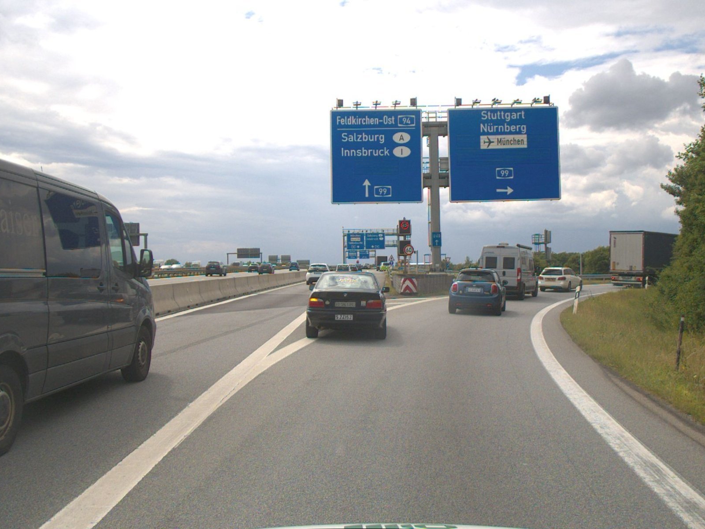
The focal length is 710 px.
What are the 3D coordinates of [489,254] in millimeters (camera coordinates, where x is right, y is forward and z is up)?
(6572, 33951, 447)

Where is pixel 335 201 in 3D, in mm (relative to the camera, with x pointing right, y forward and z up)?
(-1073, 44580, 3743)

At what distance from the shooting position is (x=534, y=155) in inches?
1757

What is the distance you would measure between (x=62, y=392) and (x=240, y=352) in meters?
5.71

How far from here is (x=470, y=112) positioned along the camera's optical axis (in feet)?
146

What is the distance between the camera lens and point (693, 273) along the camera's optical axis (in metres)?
20.6

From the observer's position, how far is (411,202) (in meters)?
44.6

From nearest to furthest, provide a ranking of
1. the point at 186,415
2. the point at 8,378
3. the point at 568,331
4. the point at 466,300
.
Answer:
the point at 8,378 → the point at 186,415 → the point at 568,331 → the point at 466,300

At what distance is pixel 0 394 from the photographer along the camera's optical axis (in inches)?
217

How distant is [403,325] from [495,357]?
6160mm

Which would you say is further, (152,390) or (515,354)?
(515,354)

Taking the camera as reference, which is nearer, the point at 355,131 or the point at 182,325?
the point at 182,325

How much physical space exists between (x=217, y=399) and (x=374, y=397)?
178cm

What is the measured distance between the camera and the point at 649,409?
7.66 metres

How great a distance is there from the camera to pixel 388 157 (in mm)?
44614

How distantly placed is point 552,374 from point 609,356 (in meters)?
2.10

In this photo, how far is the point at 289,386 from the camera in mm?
9045

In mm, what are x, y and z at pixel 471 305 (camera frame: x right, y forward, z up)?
(3815, 22754, -1250)

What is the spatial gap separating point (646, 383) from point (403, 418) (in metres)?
3.93

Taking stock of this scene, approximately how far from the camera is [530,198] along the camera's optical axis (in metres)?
44.6

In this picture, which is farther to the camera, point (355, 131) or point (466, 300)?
point (355, 131)

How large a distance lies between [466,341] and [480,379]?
16.4 ft

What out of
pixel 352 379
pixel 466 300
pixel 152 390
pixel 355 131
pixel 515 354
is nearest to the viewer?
pixel 152 390
